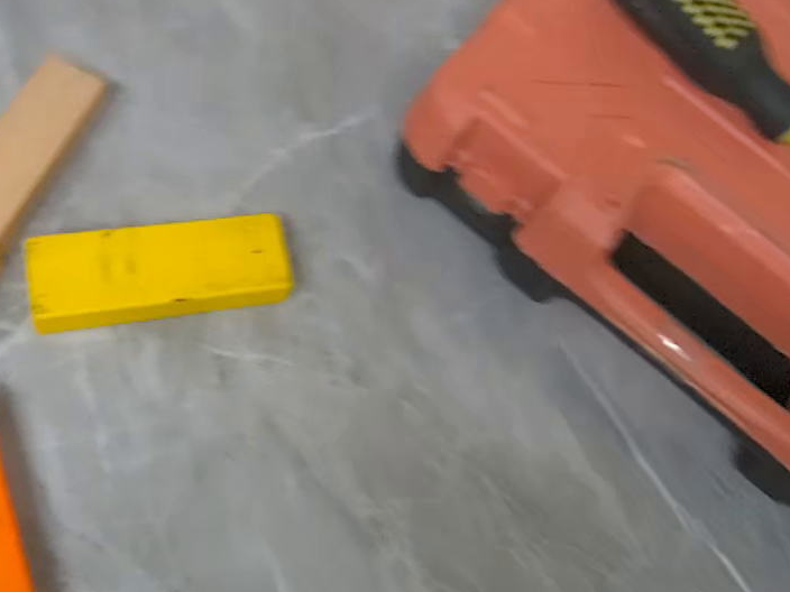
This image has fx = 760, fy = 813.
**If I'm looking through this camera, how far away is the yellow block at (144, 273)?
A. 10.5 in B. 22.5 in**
A. 10.5 in

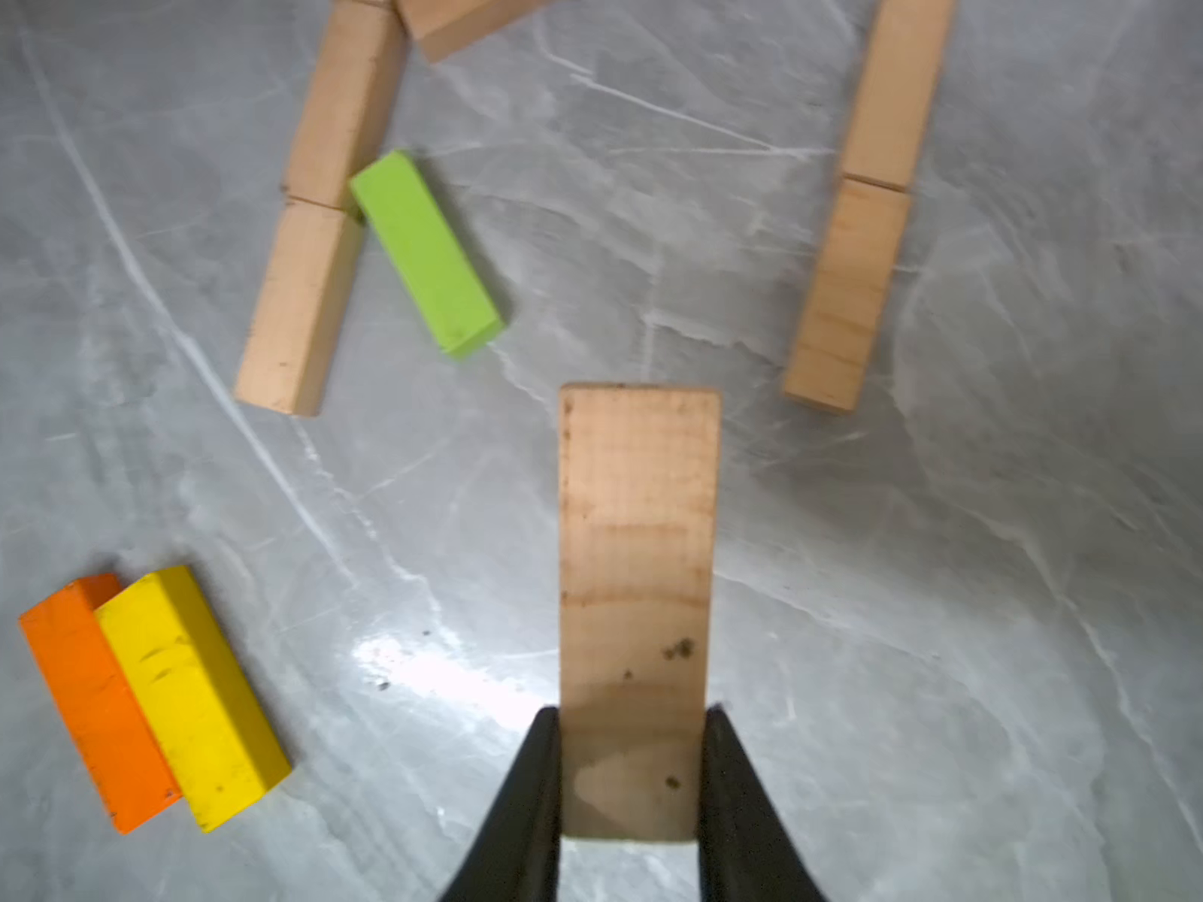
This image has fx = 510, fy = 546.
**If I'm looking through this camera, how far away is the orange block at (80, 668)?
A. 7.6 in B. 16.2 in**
A. 7.6 in

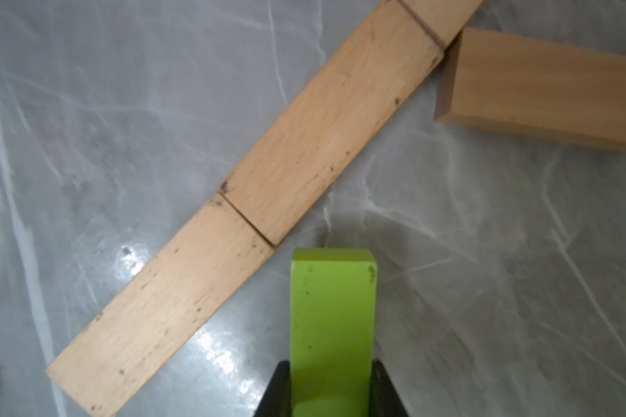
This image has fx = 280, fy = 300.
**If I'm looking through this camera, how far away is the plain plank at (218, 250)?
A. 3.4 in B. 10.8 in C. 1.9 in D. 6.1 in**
A. 3.4 in

